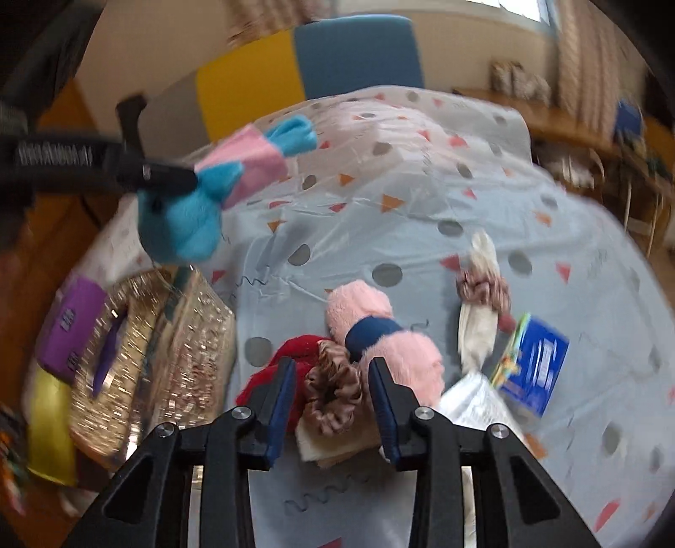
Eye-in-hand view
(1) Give a pixel on the gold ornate box, and its distance along the optical axis in cm.
Solution: column 139, row 350, 13.4 cm
(2) How far off is the brown satin scrunchie at pixel column 333, row 392 from whoever took this picture? Answer in cm.
Solution: approx. 15.9 cm
